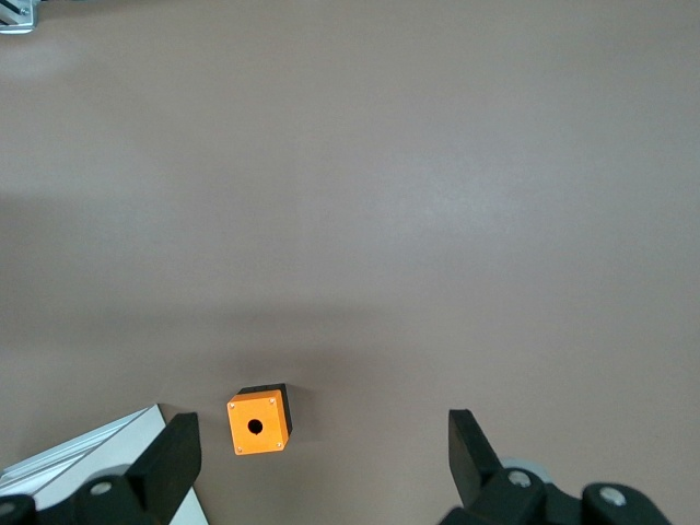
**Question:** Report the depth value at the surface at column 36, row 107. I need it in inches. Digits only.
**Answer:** 26.1

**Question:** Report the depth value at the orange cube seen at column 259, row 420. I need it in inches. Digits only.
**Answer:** 23.5

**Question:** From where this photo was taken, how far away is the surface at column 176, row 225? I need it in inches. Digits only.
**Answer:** 25.8

